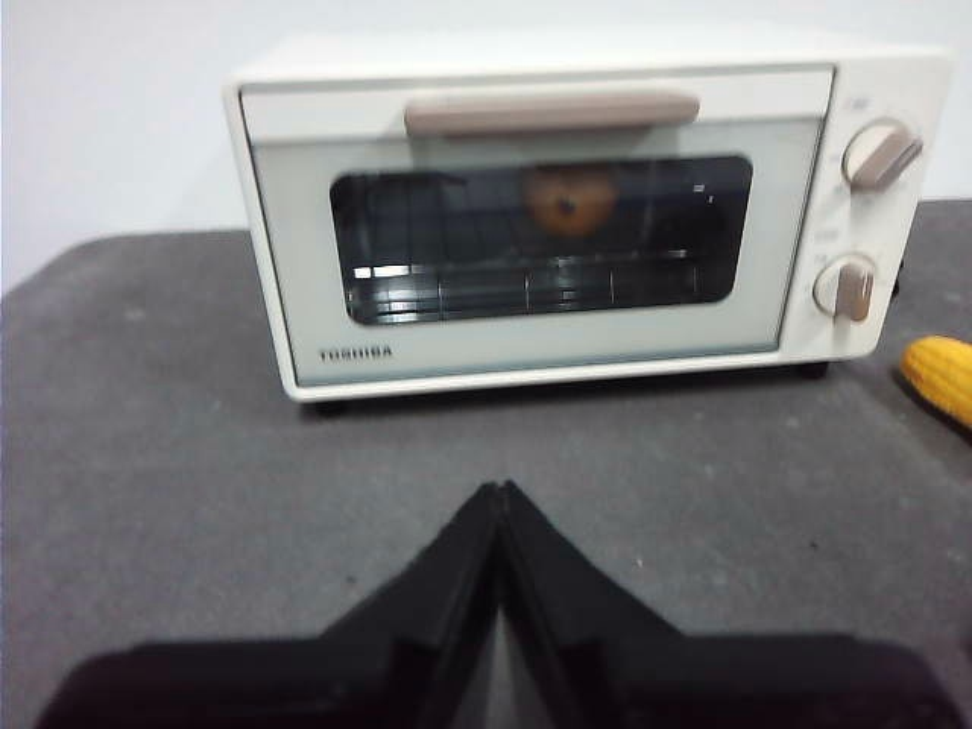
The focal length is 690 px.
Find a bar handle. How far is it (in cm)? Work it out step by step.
Position in the image: (550, 111)
Opposite edges: (404, 119), (698, 103)
Apparent span = √((698 − 404)² + (119 − 103)²) = 294 px
Real span ≈ 13.5 cm
Distance = focal length × real span / apparent span = 690 × 13.5 / 294 = 31.7 cm
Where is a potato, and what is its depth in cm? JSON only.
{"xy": [570, 199], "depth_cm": 36.2}
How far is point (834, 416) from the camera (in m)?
0.420
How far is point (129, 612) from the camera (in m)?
0.304
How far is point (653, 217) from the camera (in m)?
0.373
